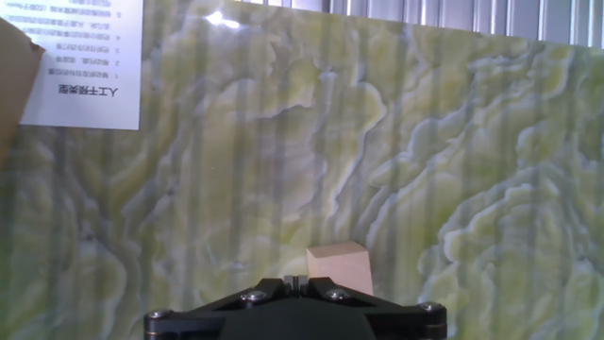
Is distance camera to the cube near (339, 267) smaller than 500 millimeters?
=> Yes.
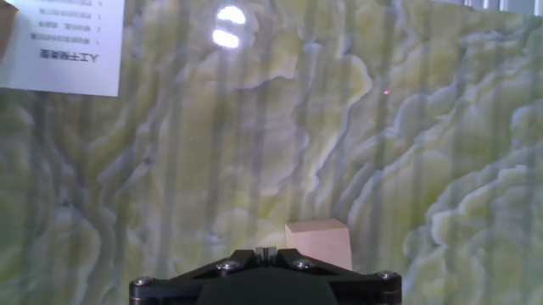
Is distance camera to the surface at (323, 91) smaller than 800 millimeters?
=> Yes.
